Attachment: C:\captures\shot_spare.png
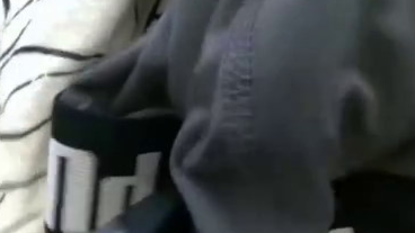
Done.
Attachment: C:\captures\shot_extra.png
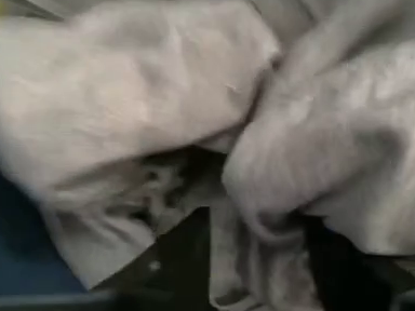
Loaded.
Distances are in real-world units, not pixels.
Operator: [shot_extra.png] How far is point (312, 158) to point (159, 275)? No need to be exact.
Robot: 4 centimetres
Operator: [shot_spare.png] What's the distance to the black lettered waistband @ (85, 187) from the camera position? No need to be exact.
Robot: 10 centimetres
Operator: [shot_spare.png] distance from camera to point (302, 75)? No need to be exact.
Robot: 7 centimetres
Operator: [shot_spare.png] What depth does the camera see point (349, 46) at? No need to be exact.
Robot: 7 centimetres
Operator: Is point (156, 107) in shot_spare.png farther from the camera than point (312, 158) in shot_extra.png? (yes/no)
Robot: yes
